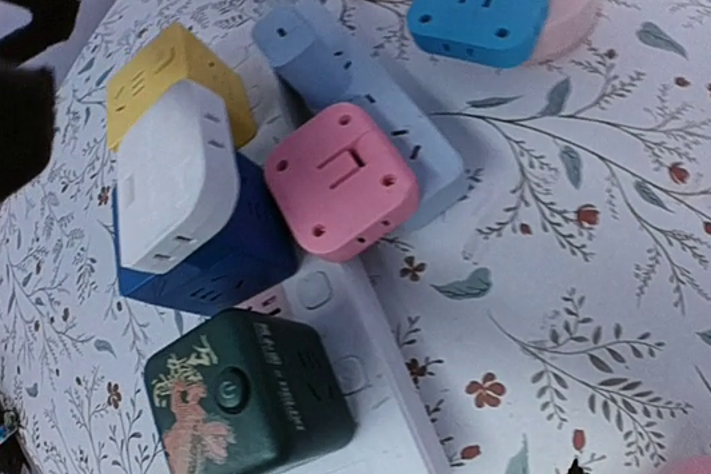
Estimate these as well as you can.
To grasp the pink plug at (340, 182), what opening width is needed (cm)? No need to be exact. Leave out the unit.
6
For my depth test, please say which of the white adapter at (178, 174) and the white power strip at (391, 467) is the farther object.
white power strip
